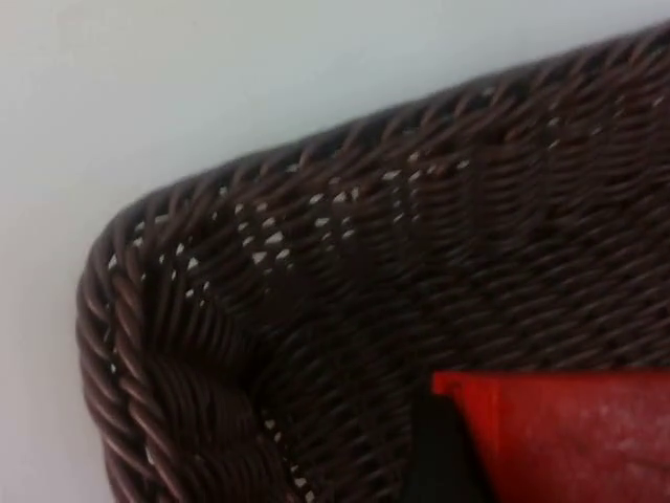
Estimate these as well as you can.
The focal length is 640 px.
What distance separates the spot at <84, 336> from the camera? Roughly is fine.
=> approximately 15 centimeters
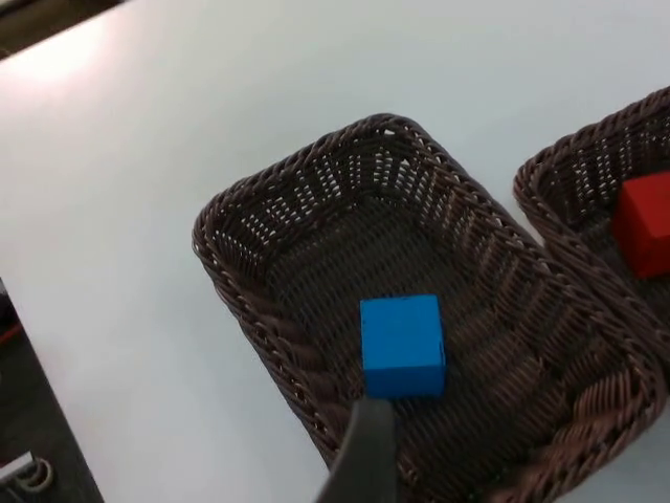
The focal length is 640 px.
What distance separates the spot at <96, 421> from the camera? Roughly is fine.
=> approximately 45 centimeters
